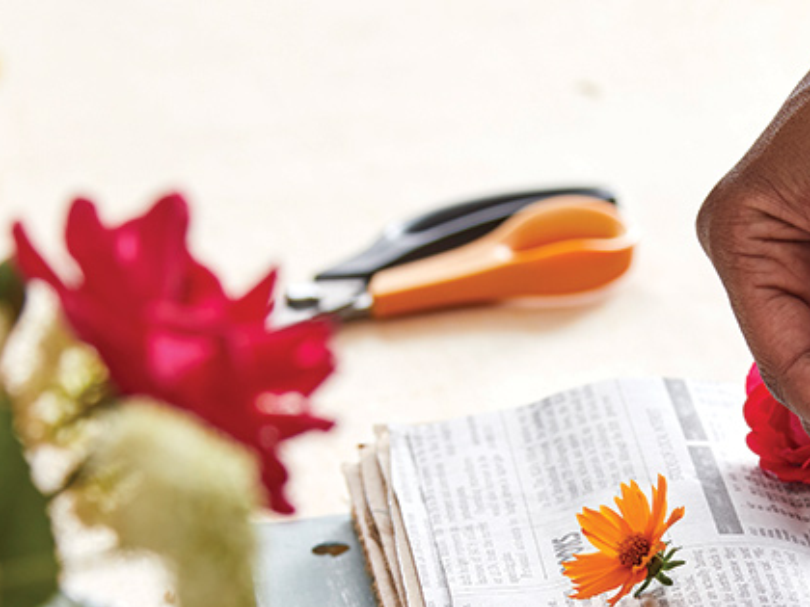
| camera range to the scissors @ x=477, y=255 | 0.937 metres |
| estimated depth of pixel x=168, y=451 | 0.473 metres |
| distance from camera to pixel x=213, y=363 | 0.507 metres |
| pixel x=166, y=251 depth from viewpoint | 0.517 metres |
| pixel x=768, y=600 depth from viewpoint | 0.706 metres |
